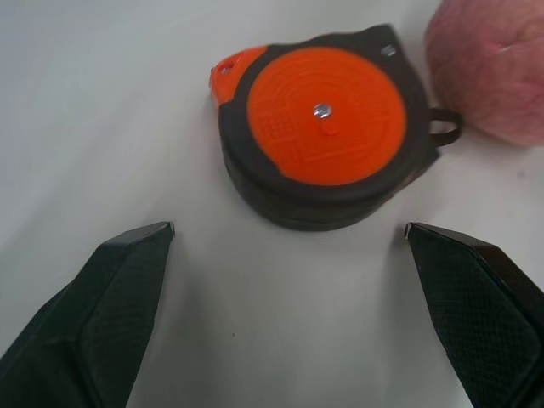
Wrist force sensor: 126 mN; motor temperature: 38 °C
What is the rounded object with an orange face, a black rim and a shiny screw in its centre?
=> A tape measure
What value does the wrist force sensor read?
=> The wrist force sensor reads 126 mN.
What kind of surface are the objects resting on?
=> A plain, smooth white surface
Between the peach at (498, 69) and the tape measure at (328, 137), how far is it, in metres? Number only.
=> 0.048
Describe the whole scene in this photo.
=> An orange-and-black tape measure lies on a plain white surface, with a pink, peach-like fruit partly in view at the upper right. Two dark gripper fingers reach in from the lower left and lower right corners, with nothing held between them.
